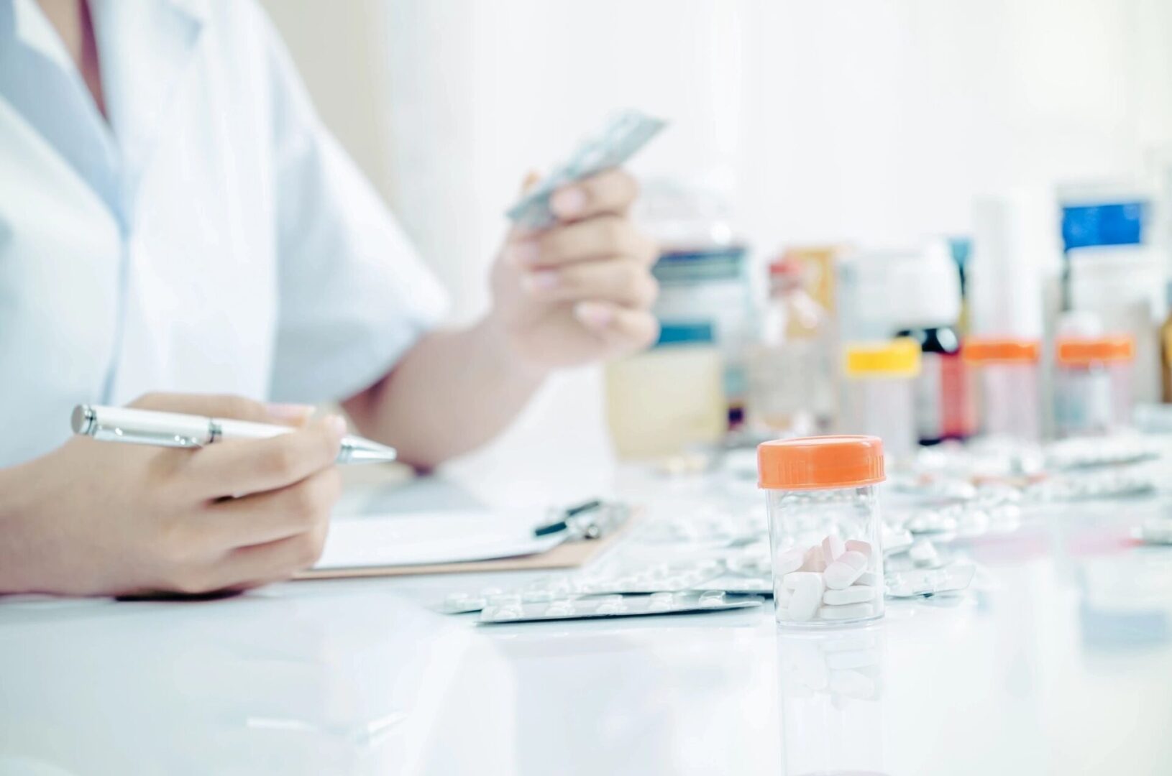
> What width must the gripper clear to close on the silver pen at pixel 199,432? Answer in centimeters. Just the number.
1.3
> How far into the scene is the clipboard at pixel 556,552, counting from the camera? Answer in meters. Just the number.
0.862
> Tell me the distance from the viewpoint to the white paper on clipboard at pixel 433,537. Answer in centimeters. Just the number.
91.3
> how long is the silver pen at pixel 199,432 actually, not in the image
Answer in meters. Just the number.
0.136
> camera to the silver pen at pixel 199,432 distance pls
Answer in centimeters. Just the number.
75.3
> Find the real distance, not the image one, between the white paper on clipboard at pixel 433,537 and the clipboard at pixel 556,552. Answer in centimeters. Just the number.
8.3
